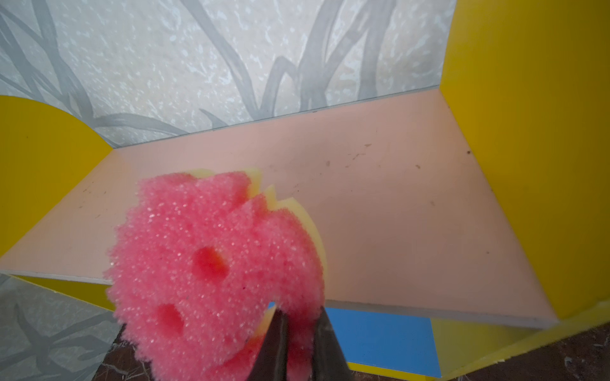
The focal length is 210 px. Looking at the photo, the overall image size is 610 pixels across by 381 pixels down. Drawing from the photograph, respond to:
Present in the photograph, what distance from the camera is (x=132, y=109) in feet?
1.181

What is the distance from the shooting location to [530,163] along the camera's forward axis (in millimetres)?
103

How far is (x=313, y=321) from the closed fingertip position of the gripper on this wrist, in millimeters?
13

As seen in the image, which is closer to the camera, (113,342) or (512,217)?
(512,217)

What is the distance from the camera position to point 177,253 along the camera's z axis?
9.4cm

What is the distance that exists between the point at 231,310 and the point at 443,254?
0.117 meters

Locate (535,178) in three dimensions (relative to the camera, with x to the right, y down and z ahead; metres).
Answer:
(0.112, -0.006, 0.100)

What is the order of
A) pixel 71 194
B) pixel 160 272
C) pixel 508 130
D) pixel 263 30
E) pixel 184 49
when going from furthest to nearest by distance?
pixel 71 194 → pixel 184 49 → pixel 263 30 → pixel 508 130 → pixel 160 272

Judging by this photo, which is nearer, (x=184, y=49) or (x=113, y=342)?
(x=184, y=49)

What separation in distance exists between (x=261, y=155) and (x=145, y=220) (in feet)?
0.498

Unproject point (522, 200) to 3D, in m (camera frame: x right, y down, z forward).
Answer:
(0.116, 0.004, 0.111)

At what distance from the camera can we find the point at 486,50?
5.26 inches

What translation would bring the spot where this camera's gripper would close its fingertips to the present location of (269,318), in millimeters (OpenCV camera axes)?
(-13, 2, 0)

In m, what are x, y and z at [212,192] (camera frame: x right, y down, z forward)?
(-0.036, 0.000, 0.090)

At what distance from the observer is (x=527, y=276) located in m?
0.106

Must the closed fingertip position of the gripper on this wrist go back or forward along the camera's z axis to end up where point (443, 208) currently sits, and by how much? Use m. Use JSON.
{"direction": "forward", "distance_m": 0.045}

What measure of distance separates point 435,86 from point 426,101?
70 millimetres

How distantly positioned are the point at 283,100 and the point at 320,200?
0.620 feet

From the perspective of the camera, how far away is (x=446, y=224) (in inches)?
5.24

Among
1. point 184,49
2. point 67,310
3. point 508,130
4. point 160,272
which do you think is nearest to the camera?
point 160,272

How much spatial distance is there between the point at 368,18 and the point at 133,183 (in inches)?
13.10

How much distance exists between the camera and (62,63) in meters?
0.319

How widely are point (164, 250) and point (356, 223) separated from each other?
0.115 metres

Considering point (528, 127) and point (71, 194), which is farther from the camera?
point (71, 194)

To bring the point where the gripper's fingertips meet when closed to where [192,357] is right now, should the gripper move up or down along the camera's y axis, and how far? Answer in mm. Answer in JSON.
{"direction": "down", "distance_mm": 19}

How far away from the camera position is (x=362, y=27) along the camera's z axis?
23.2 cm

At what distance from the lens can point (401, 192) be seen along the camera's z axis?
0.512 ft
